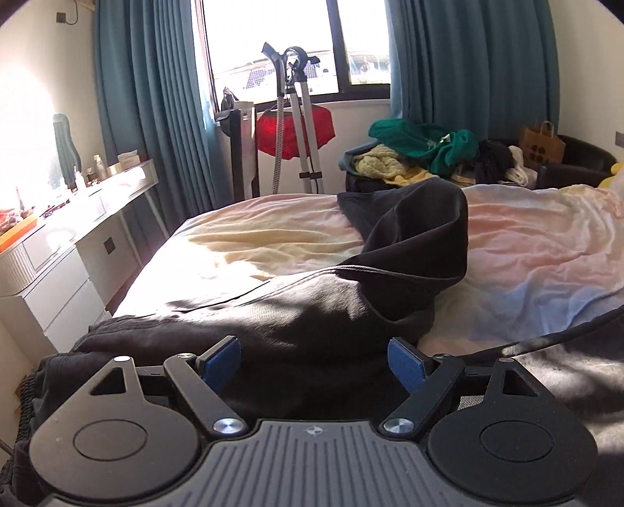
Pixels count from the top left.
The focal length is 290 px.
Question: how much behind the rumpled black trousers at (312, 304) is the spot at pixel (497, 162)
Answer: about 33.4 inches

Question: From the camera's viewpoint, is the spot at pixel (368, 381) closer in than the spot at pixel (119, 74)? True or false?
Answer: true

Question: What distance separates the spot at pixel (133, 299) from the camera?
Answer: about 16.4 inches

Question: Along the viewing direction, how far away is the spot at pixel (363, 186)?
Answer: about 49.3 inches

